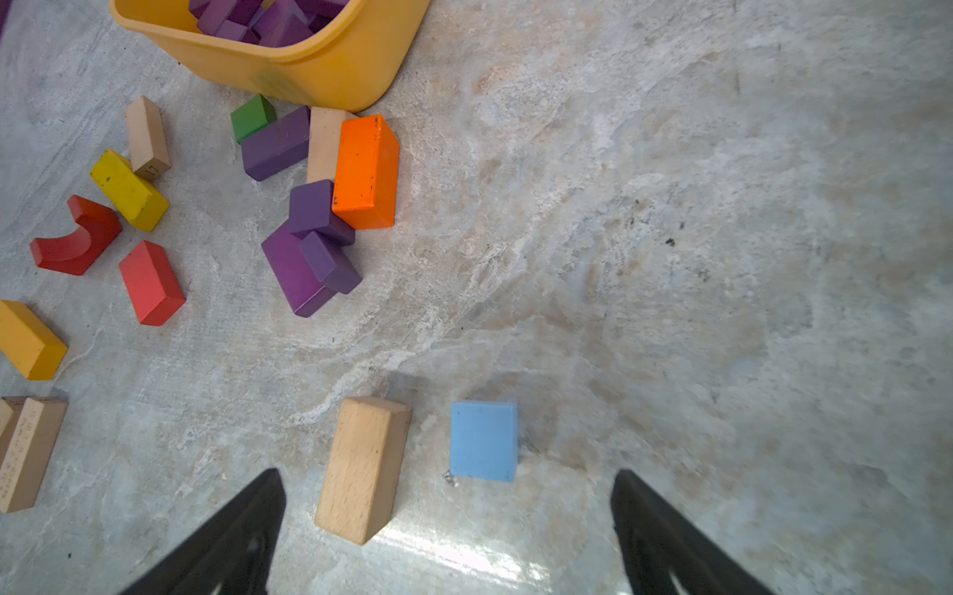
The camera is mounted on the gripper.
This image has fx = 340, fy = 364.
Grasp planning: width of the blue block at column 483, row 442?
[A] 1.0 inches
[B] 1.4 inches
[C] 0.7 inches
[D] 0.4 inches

[B]

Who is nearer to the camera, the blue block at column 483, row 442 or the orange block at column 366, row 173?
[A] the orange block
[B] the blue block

[B]

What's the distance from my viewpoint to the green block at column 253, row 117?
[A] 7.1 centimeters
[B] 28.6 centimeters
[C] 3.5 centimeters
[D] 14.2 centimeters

[B]

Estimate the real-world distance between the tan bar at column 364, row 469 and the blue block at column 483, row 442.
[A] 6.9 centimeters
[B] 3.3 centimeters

[A]

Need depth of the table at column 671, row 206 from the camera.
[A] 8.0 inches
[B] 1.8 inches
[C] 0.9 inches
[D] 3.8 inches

[A]

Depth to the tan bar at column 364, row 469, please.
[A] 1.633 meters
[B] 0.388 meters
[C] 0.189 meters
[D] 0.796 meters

[C]

